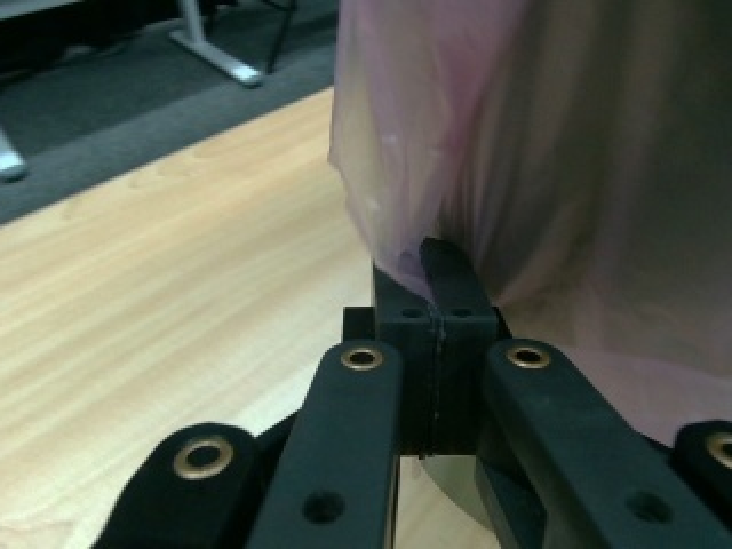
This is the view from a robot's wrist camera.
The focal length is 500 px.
1. Estimate depth: the point at (229, 300). A rough figure will do.
Around 25 centimetres.
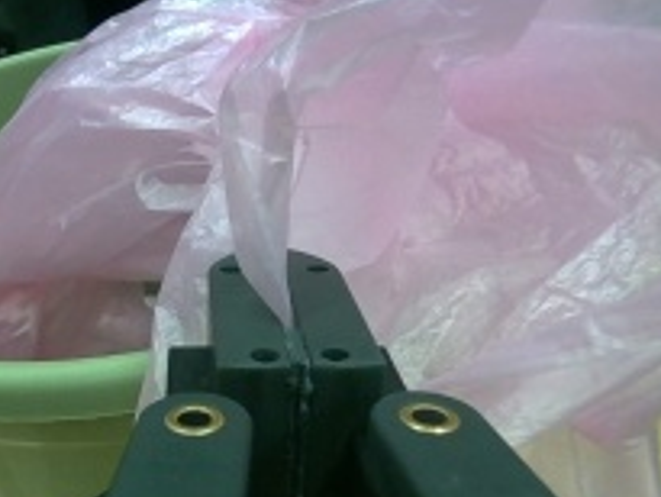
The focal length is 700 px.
2. Estimate depth: the point at (291, 308). A rough figure will do.
Around 10 centimetres.
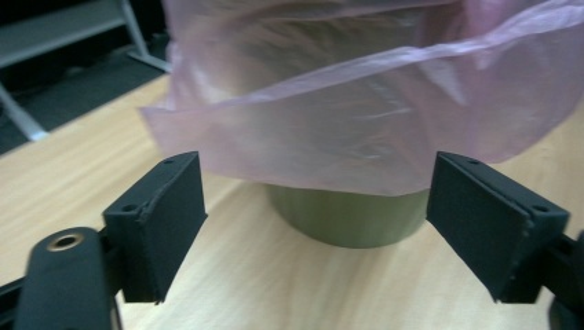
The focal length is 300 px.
3. Estimate depth: the point at (126, 54). A rough figure will do.
Around 199 centimetres.
